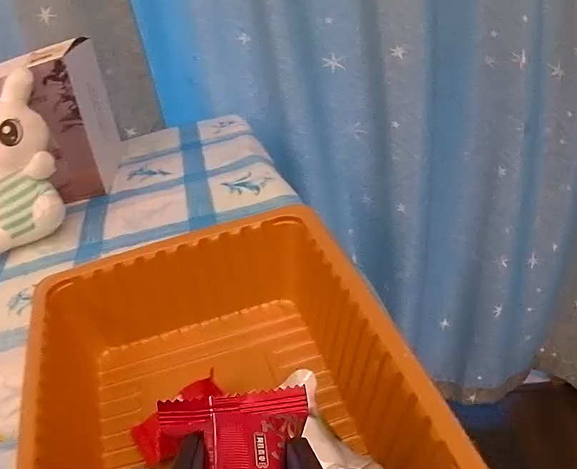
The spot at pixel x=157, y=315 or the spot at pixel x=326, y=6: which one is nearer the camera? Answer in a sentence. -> Between the spot at pixel x=157, y=315 and the spot at pixel x=326, y=6, the lens is nearest to the spot at pixel x=157, y=315.
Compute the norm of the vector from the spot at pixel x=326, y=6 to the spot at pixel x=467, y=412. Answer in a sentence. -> The spot at pixel x=326, y=6 and the spot at pixel x=467, y=412 are 95 centimeters apart.
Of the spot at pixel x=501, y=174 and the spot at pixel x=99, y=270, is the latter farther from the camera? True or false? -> false
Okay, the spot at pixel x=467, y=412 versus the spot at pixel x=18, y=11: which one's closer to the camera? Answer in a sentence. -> Depth-wise, of the spot at pixel x=467, y=412 and the spot at pixel x=18, y=11, the nearer is the spot at pixel x=18, y=11.
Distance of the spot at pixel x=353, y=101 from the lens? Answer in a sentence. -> From the lens, the spot at pixel x=353, y=101 is about 80 centimeters away.
